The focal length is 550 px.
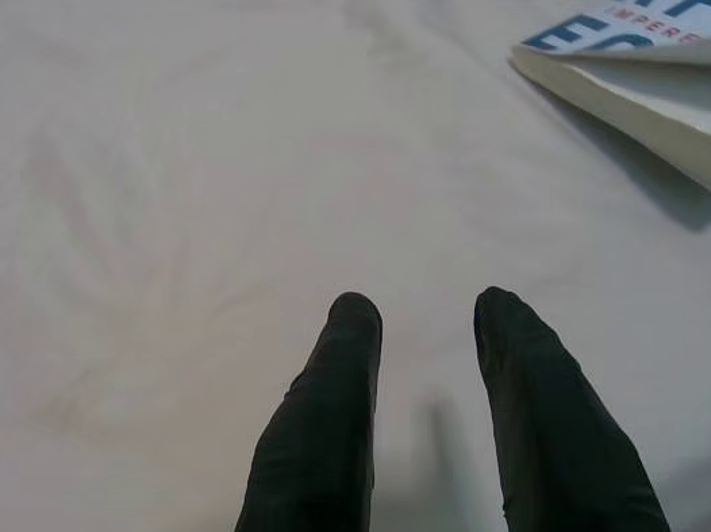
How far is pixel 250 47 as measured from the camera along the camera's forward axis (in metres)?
0.32

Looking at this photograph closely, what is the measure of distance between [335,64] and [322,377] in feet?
0.84

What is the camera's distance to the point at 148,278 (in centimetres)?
23.9

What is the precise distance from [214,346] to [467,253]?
10.8cm

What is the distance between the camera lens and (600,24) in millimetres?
270

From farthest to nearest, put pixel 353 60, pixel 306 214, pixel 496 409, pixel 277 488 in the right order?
pixel 353 60 > pixel 306 214 > pixel 496 409 > pixel 277 488

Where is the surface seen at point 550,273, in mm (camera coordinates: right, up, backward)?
(77, -3, -216)

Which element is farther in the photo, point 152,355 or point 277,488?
point 152,355

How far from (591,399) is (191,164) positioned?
0.24 metres

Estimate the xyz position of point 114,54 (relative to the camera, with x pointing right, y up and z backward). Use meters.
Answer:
(-0.146, 0.128, -0.335)

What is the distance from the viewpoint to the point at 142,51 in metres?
0.33

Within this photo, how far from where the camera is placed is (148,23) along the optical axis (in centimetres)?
34.9

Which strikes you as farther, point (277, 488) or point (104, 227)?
point (104, 227)

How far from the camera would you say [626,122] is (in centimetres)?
22.9

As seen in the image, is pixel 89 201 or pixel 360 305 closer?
pixel 360 305

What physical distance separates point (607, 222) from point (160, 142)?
0.22m

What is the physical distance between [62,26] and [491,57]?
27.8cm

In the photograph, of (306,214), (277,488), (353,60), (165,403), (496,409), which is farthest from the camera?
(353,60)

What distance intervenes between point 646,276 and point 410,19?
0.637ft

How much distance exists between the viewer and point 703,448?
0.18 m

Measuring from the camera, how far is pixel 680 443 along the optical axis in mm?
184

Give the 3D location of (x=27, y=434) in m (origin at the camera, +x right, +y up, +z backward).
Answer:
(-0.121, -0.062, -0.206)

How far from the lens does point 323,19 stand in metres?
0.32
